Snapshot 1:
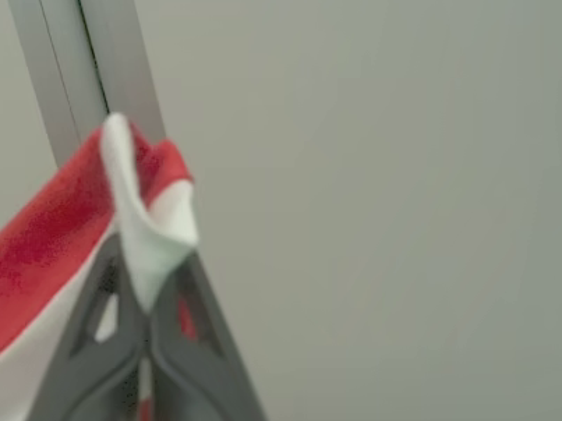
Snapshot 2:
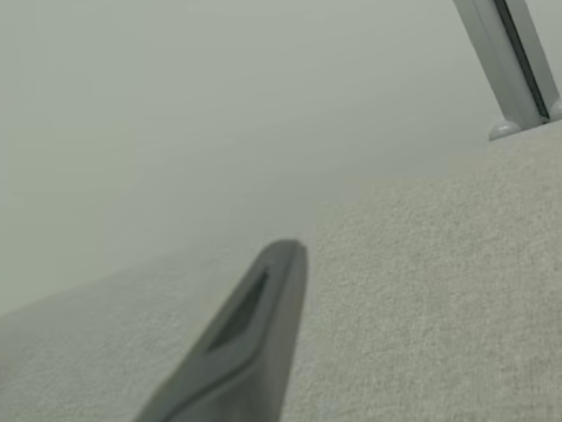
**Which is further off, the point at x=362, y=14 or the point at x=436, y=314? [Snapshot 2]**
Looks like the point at x=362, y=14.

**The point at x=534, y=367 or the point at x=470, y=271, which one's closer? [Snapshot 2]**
The point at x=534, y=367 is nearer.

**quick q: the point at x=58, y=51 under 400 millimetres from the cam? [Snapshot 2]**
No.

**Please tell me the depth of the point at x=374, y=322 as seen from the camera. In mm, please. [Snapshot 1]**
Somewhere near 412 millimetres.

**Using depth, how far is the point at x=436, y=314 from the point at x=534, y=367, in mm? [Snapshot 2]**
61 millimetres or so.

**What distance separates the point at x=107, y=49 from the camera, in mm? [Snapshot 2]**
Around 799 millimetres.

